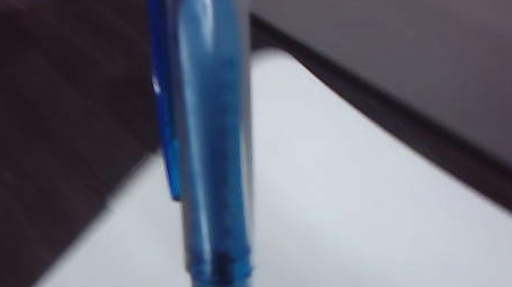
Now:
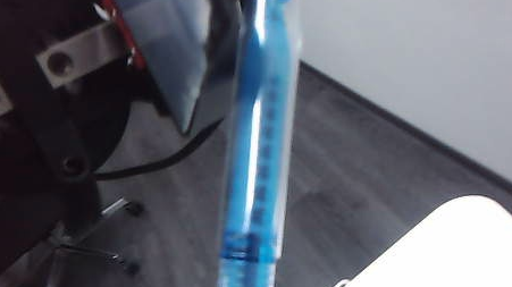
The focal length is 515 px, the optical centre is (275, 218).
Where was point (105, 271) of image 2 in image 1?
out of view
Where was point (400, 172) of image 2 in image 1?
hidden
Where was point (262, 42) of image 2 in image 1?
moved
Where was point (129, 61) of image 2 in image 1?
moved
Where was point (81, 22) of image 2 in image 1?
moved
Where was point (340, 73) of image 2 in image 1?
out of view
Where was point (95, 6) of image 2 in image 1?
moved
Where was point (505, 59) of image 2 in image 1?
out of view
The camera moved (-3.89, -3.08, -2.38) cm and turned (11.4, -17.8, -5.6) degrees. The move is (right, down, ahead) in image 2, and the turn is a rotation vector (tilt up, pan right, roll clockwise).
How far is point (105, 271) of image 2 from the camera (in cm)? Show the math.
Same point in image 1: out of view, so can't triangulate
Estimated depth ~ 245.3 cm
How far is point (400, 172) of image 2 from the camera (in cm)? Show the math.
Same point in image 1: hidden, so can't triangulate
Estimated depth ~ 178.4 cm
